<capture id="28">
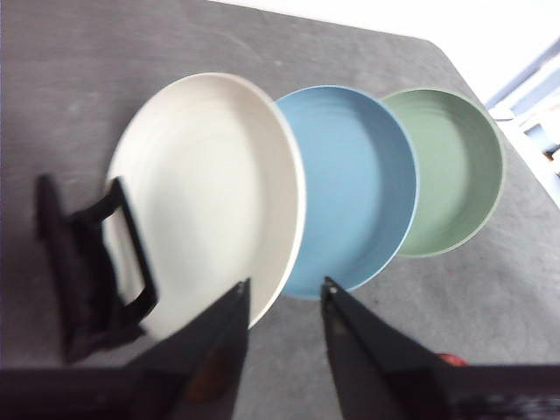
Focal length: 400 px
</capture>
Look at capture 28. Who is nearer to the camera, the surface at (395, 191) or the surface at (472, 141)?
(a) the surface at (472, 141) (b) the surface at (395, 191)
b
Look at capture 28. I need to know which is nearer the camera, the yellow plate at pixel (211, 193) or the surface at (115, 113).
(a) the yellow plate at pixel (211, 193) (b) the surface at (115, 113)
a
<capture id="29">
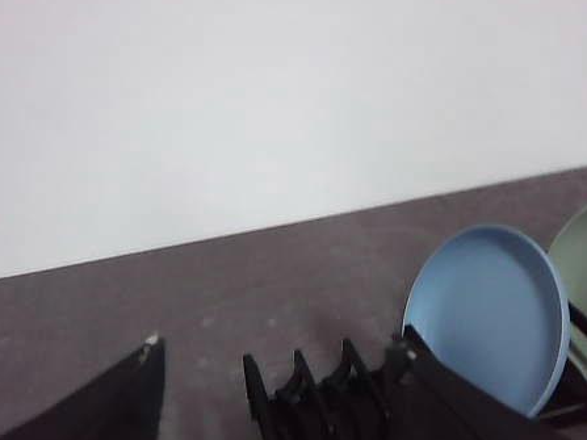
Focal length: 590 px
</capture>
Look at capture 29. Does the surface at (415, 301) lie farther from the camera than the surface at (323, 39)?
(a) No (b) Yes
a
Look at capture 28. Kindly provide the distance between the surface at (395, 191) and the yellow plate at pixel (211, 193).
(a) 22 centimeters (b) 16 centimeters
b
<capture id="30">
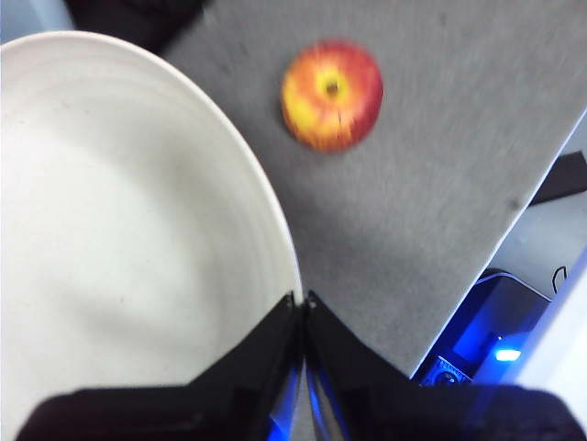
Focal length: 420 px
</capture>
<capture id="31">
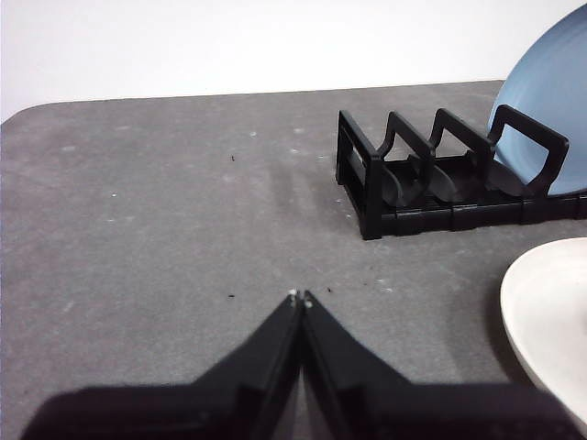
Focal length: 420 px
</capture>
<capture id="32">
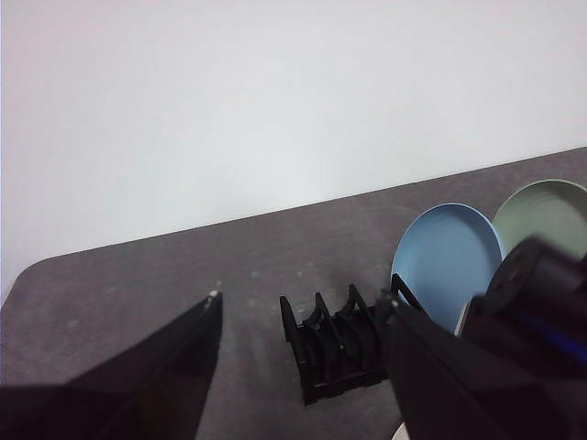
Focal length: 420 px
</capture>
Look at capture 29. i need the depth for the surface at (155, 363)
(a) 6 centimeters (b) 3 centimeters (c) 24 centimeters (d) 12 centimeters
d
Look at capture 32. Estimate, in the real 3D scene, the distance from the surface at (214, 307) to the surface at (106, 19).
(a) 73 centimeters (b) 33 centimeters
a
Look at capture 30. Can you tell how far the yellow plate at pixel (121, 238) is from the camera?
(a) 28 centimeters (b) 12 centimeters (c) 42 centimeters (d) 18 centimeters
d
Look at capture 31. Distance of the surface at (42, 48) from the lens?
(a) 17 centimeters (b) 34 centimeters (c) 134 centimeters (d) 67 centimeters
d
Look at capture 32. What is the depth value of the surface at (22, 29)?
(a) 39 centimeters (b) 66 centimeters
b
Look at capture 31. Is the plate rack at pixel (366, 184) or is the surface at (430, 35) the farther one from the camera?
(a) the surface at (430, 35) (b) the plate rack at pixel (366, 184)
a
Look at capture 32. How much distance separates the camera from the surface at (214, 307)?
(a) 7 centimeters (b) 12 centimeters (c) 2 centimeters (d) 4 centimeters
b
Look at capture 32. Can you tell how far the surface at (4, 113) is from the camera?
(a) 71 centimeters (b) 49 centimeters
a
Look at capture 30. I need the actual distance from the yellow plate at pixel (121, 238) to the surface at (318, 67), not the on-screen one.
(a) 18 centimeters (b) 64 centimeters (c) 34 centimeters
a
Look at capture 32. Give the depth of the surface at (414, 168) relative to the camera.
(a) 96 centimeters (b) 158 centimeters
a
